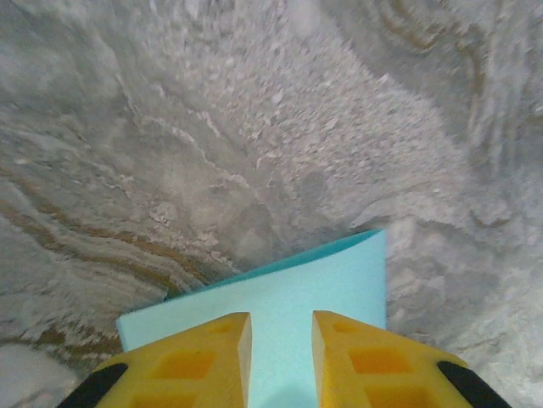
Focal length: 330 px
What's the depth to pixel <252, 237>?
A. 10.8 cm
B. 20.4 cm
A
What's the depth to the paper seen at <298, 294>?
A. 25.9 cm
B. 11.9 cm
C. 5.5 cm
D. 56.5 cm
B
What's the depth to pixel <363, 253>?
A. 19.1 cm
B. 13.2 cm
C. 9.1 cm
B
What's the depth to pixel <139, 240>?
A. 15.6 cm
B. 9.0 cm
B
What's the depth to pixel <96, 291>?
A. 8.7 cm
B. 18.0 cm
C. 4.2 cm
A
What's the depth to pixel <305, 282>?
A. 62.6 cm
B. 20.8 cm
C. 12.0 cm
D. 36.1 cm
C
